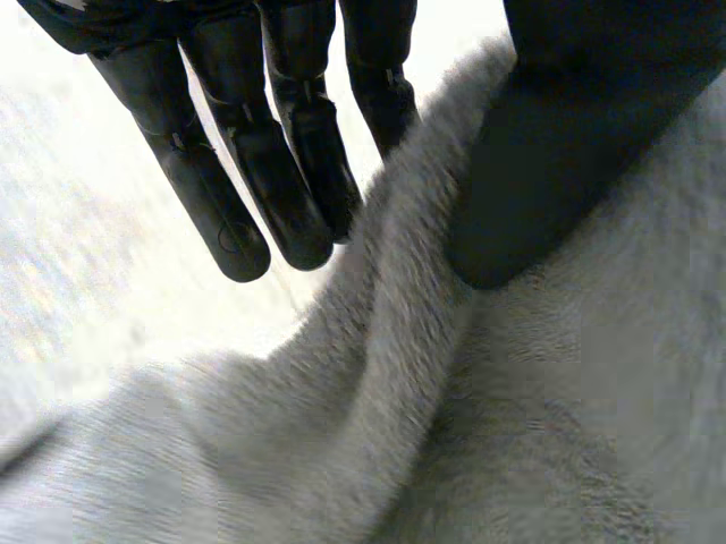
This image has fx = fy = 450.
How distant is the surface at [222, 311] from the surface at [3, 175] (centimetres)? A rough figure will do. -> 30
I'm wondering how far the surface at [68, 359] is from the surface at [41, 172]. (Unit: centimetres) A rough figure will do. -> 23
At what distance from the camera does the surface at [3, 175] appear (centimetres)? A rough figure will do. -> 51
i need the depth for the surface at [6, 179]
(Unit: centimetres) A rough figure will do. -> 51
